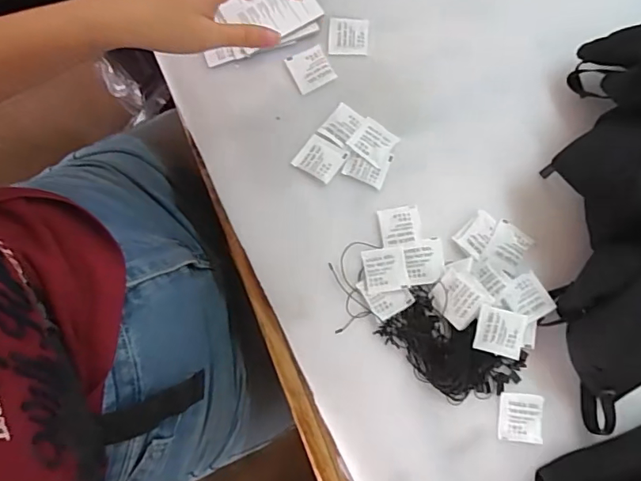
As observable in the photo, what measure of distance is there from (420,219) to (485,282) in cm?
8.4

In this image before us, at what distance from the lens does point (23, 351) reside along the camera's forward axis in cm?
28.8

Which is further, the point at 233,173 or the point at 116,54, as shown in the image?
the point at 116,54

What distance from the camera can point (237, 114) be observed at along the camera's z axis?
492mm

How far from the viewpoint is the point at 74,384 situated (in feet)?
1.07

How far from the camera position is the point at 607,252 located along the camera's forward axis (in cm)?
41.7

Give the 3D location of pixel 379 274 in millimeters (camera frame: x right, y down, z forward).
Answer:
(55, 31, 459)

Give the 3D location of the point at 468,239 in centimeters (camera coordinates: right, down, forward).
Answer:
(14.1, -0.2, 46.0)

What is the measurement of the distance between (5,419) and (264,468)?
94.3cm

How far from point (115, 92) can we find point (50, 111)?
0.10 meters

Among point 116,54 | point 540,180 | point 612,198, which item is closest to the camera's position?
point 612,198

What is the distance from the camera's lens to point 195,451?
0.48 m

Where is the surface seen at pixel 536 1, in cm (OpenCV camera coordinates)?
(22.3, -24.7, 48.5)

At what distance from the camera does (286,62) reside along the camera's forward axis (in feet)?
1.62

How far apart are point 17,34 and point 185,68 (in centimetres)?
15.4

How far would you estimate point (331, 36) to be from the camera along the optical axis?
1.631 feet

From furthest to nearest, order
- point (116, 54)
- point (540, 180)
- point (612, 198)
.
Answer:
point (116, 54) → point (540, 180) → point (612, 198)

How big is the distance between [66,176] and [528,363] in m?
0.48

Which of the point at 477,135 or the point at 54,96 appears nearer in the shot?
the point at 477,135

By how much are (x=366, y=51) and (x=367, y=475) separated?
1.327 ft

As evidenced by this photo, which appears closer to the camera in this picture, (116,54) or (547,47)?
(547,47)

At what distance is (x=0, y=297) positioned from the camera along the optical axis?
0.29m

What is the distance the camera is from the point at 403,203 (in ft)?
1.55
